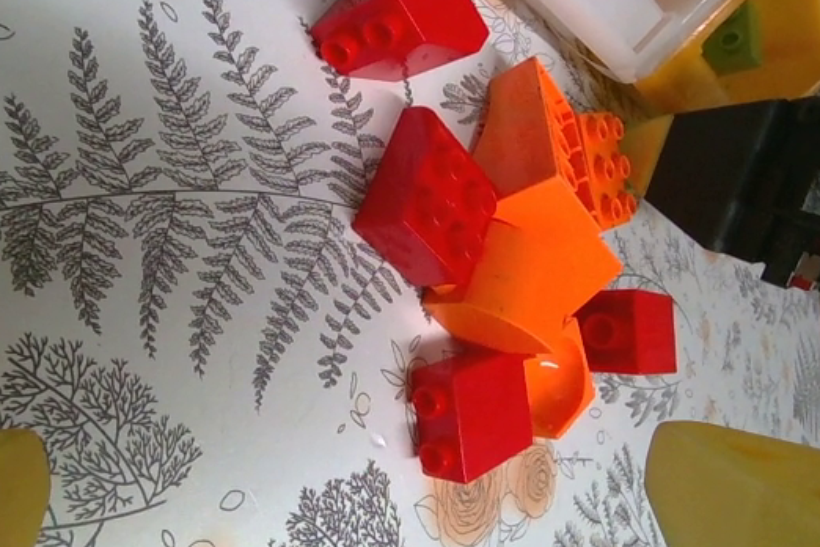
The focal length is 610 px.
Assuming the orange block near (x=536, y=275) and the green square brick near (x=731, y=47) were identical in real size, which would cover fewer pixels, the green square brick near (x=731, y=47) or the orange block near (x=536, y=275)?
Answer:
the green square brick
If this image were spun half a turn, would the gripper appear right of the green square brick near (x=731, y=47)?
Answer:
yes
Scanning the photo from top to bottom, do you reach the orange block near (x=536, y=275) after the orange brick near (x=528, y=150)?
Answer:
yes
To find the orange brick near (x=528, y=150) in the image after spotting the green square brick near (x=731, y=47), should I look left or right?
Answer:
left
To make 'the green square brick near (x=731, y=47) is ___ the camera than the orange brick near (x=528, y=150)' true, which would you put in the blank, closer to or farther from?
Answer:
farther from
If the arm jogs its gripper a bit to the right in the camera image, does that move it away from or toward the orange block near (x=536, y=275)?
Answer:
toward
